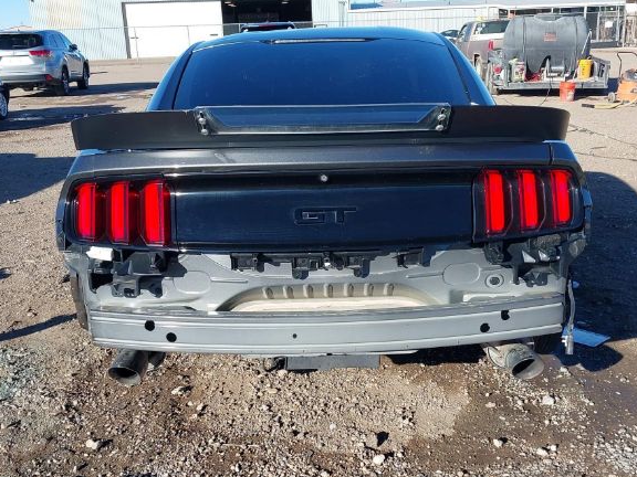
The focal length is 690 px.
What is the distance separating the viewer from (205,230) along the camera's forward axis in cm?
261

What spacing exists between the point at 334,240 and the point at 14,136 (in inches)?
455

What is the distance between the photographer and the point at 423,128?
257 cm

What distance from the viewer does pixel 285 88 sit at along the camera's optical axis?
3427 mm

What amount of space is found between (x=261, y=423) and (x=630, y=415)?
5.64 ft

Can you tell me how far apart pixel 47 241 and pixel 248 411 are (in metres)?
3.46

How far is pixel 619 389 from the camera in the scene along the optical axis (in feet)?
11.1

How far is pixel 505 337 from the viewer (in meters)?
2.71

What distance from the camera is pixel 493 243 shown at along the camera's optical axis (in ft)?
8.68

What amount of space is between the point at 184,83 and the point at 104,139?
3.66ft

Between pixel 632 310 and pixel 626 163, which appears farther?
pixel 626 163

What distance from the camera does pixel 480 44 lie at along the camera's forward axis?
797 inches

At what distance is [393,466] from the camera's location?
286cm

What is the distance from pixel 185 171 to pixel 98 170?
35cm

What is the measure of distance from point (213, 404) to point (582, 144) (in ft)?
26.5

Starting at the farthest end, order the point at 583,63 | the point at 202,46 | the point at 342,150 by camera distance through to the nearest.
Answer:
the point at 583,63
the point at 202,46
the point at 342,150

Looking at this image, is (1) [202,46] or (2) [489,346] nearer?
(2) [489,346]

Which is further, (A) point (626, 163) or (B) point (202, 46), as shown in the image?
(A) point (626, 163)

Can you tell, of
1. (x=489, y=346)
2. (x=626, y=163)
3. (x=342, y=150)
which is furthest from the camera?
(x=626, y=163)

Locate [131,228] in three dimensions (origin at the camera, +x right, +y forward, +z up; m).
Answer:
(-0.71, 2.62, 0.04)

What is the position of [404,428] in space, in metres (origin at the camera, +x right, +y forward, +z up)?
(0.39, 3.12, -0.87)

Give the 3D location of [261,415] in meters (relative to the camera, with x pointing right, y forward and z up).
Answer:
(-0.27, 3.29, -0.85)

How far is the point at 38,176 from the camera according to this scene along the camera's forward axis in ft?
29.0
